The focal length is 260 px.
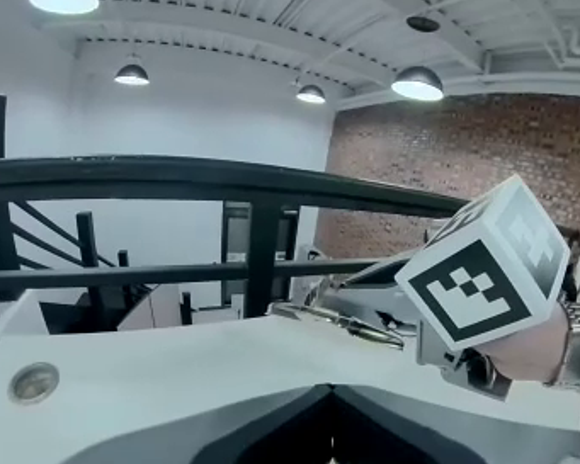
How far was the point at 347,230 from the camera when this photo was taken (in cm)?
553.1

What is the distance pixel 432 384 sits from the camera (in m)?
0.264

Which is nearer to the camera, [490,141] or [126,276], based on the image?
[126,276]

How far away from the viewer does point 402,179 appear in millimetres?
4036

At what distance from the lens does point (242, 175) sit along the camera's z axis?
0.507 m

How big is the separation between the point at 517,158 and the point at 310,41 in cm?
345.9

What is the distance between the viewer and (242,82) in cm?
508.9

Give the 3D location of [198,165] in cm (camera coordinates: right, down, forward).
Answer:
(-17.2, -12.5, 47.5)

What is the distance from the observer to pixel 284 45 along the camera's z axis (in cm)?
357.9

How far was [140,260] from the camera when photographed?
5.324 meters

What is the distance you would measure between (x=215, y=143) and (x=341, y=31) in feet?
10.676

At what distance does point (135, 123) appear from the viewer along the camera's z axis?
184.60 inches

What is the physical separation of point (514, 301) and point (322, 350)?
28.4cm

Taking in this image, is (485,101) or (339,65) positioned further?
(339,65)

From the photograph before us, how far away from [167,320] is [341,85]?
251.03 inches

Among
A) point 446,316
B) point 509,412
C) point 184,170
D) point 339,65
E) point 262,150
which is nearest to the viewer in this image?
point 446,316

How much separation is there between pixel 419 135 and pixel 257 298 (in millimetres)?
4119

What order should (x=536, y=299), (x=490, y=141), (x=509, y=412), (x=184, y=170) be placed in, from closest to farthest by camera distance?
(x=536, y=299) < (x=509, y=412) < (x=184, y=170) < (x=490, y=141)

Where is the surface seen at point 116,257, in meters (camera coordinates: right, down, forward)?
(-3.741, 0.474, 5.107)

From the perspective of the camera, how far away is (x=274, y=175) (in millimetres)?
528

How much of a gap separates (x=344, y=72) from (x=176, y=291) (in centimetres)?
564.9

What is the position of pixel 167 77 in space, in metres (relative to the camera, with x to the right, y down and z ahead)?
(-2.470, -3.056, 4.604)

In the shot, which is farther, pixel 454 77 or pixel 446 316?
pixel 454 77
